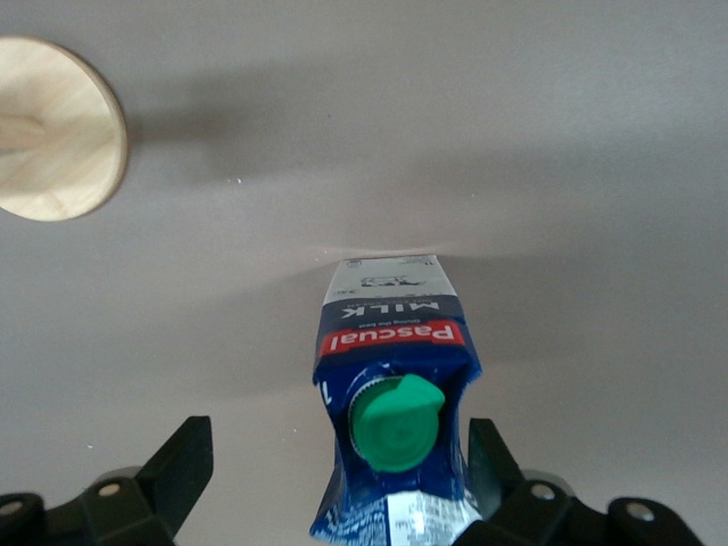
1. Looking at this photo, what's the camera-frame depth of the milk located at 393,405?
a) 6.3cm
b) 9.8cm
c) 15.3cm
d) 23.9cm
c
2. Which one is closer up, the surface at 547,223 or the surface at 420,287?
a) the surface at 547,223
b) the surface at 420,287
b
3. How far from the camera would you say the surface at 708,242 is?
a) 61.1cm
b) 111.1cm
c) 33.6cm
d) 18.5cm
c
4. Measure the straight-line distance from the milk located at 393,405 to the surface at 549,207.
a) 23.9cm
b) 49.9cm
a
